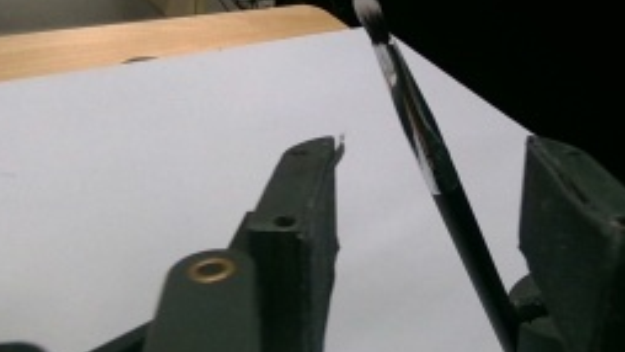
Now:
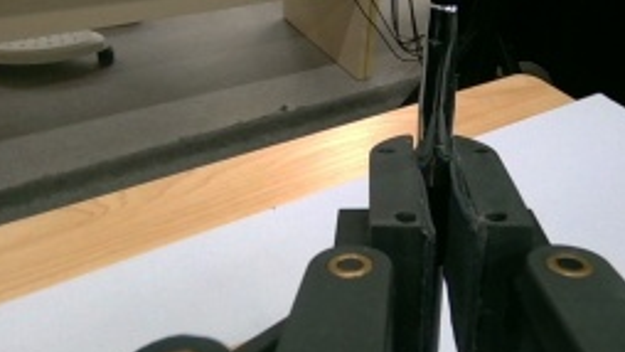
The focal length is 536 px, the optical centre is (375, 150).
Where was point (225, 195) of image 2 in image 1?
out of view
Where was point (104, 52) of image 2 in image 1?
out of view
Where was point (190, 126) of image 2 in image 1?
out of view
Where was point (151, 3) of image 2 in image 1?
out of view
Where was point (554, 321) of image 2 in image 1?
on the gripper
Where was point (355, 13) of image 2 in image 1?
out of view
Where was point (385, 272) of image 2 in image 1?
on the gripper
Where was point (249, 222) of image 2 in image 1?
out of view
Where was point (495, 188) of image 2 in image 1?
on the gripper
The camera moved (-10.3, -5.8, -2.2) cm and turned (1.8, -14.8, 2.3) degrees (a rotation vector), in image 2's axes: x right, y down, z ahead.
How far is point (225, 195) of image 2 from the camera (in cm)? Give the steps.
Match in image 1: out of view, so can't triangulate
Estimated depth ≈ 43.9 cm
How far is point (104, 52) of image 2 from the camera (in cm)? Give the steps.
Match in image 1: out of view, so can't triangulate
Estimated depth ≈ 172.5 cm
